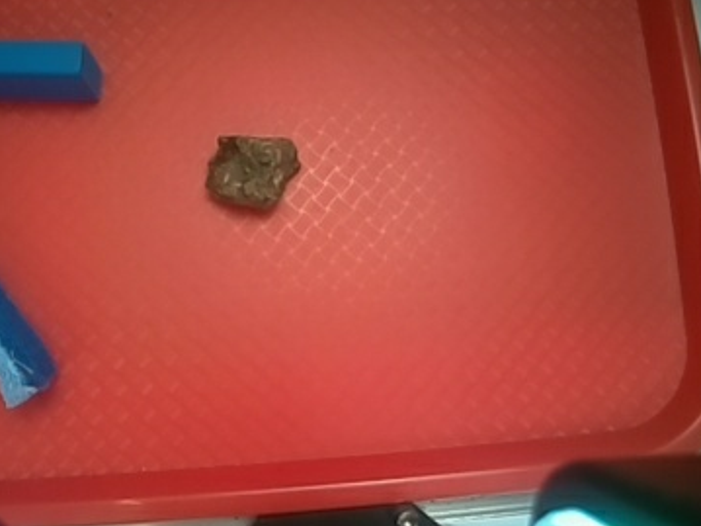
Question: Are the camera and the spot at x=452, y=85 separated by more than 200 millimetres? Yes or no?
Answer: Yes

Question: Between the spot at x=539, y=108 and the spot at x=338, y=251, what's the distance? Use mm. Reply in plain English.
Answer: The distance from the spot at x=539, y=108 to the spot at x=338, y=251 is 111 millimetres.

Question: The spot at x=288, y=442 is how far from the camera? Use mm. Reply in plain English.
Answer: From the lens, the spot at x=288, y=442 is about 268 millimetres away.

